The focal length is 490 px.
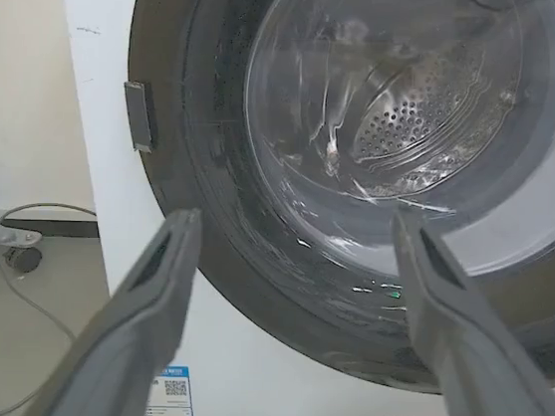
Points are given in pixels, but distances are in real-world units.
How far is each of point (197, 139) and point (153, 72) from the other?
72 millimetres

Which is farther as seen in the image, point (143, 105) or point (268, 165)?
point (268, 165)

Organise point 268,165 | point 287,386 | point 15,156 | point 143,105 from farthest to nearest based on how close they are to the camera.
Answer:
point 15,156 > point 287,386 > point 268,165 > point 143,105

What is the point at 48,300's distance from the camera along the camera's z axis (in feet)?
3.219

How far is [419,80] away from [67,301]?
0.805 meters

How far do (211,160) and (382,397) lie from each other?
0.387m

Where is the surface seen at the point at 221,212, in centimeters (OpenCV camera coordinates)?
(-5.5, 0.5, 48.5)

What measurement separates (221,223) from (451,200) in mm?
251

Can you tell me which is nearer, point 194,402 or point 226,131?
point 226,131

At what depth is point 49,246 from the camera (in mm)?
1154

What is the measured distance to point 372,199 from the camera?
542 mm

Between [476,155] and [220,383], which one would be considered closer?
[476,155]

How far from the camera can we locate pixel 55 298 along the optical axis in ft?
3.235

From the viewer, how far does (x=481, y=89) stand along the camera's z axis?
1.578 ft

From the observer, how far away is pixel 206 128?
0.459m

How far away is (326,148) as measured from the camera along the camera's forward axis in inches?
20.62

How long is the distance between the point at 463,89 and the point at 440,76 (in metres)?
0.028

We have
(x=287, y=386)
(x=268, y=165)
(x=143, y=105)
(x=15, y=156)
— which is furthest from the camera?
(x=15, y=156)

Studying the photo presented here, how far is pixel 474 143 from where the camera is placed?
1.662 ft

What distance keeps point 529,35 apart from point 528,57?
0.022 meters

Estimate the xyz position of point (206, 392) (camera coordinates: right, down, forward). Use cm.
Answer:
(-9.1, 24.0, 64.2)

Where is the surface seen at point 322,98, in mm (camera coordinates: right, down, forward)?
(46, -112, 497)

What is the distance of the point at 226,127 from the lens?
0.471 metres
